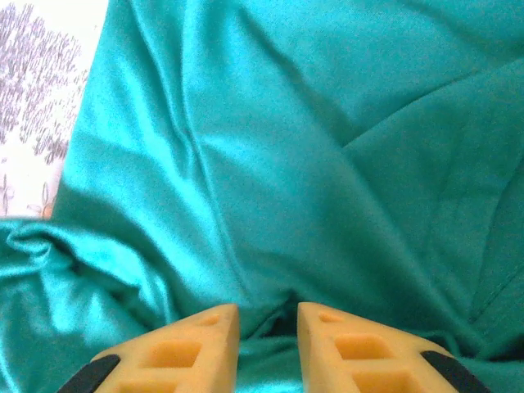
The forward offset of the cloth at (x=275, y=155) from the gripper's fingertips along the approach axis is five centimetres.
The horizontal and vertical correction to target the cloth at (x=275, y=155) is zero centimetres right and three centimetres up.
